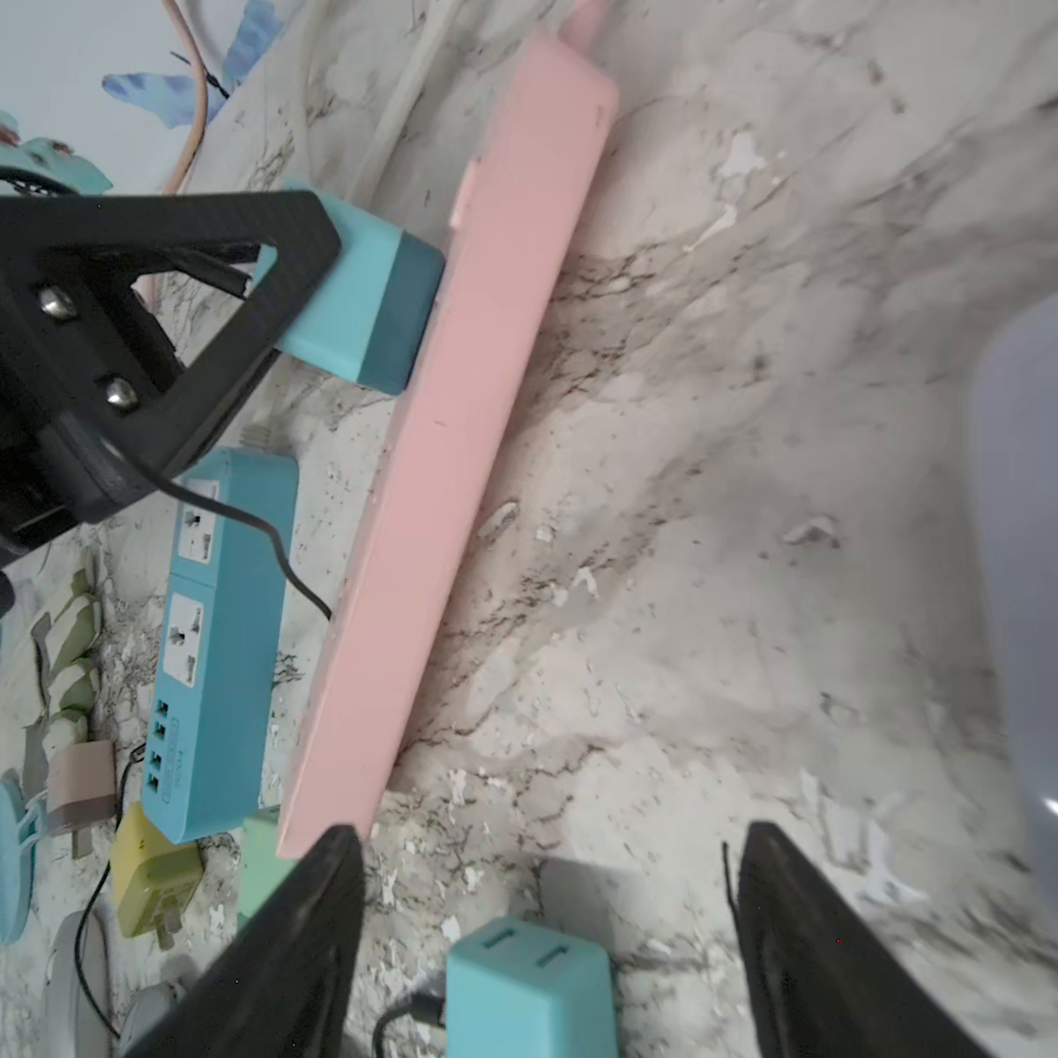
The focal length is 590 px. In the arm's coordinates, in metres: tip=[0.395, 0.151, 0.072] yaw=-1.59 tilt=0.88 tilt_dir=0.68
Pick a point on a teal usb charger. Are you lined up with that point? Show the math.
Teal usb charger: pixel (363, 309)
Going straight down, the gripper lands at: (694, 787)
Gap right in the image ≈ -0.057 m
Gap up in the image ≈ 0.109 m
Image right, in the arm's axes = (cos(yaw), sin(yaw)) = (cos(-1.59), sin(-1.59)) = (-0.019, -1.000)
Image up, in the arm's axes = (-sin(yaw), cos(yaw)) = (1.000, -0.019)
Move = gap right * image right + gap up * image up = -0.057 * (-0.019, -1.000) + 0.109 * (1.000, -0.019) = (0.110, 0.055) m
Target = tip + move = (0.395, 0.151) + (0.110, 0.055) = (0.505, 0.206) m
Distance to move = sqrt(0.110^2 + 0.055^2) = 0.123 m
Lined up (within 0.02 m)? 0.123 >= 0.02, so no
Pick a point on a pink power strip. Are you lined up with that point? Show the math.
Pink power strip: pixel (463, 440)
Going straight down, the gripper lands at: (694, 787)
Gap right in the image ≈ -0.047 m
Gap up in the image ≈ 0.081 m
Image right, in the arm's axes = (cos(yaw), sin(yaw)) = (cos(-1.59), sin(-1.59)) = (-0.019, -1.000)
Image up, in the arm's axes = (-sin(yaw), cos(yaw)) = (1.000, -0.019)
Move = gap right * image right + gap up * image up = -0.047 * (-0.019, -1.000) + 0.081 * (1.000, -0.019) = (0.082, 0.045) m
Target = tip + move = (0.395, 0.151) + (0.082, 0.045) = (0.477, 0.196) m
Distance to move = sqrt(0.082^2 + 0.045^2) = 0.094 m
Lined up (within 0.02 m)? 0.094 >= 0.02, so no
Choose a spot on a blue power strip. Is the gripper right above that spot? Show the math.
Blue power strip: pixel (223, 639)
Going straight down, the gripper lands at: (694, 787)
Gap right in the image ≈ -0.197 m
Gap up in the image ≈ 0.030 m
Image right, in the arm's axes = (cos(yaw), sin(yaw)) = (cos(-1.59), sin(-1.59)) = (-0.019, -1.000)
Image up, in the arm's axes = (-sin(yaw), cos(yaw)) = (1.000, -0.019)
Move = gap right * image right + gap up * image up = -0.197 * (-0.019, -1.000) + 0.030 * (1.000, -0.019) = (0.034, 0.196) m
Target = tip + move = (0.395, 0.151) + (0.034, 0.196) = (0.429, 0.347) m
Distance to move = sqrt(0.034^2 + 0.196^2) = 0.199 m
Lined up (within 0.02 m)? 0.199 >= 0.02, so no
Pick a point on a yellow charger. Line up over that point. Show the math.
Yellow charger: pixel (155, 883)
Going straight down, the gripper lands at: (694, 787)
Gap right in the image ≈ -0.257 m
Gap up in the image ≈ -0.074 m
Image right, in the arm's axes = (cos(yaw), sin(yaw)) = (cos(-1.59), sin(-1.59)) = (-0.019, -1.000)
Image up, in the arm's axes = (-sin(yaw), cos(yaw)) = (1.000, -0.019)
Move = gap right * image right + gap up * image up = -0.257 * (-0.019, -1.000) + (-0.074) * (1.000, -0.019) = (-0.069, 0.258) m
Target = tip + move = (0.395, 0.151) + (-0.069, 0.258) = (0.326, 0.409) m
Distance to move = sqrt((-0.069)^2 + 0.258^2) = 0.267 m
Already lined up (within 0.02 m)? 0.267 >= 0.02, so no
